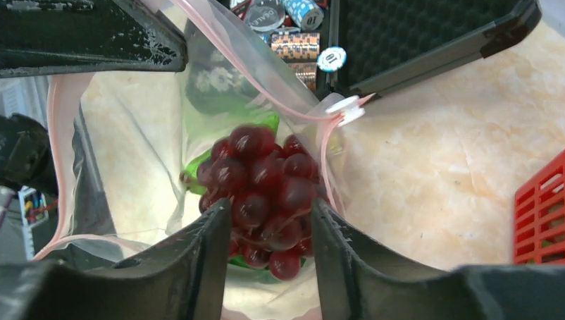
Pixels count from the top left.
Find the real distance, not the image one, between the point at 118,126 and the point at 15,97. 24.3 cm.
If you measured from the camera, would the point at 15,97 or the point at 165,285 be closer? The point at 165,285.
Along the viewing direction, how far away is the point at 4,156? 35.3 cm.
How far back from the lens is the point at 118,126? 50.3 cm.
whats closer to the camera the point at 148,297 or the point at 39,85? The point at 148,297.
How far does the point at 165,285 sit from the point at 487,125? 46.5 cm.
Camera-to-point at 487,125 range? 40.9 cm.
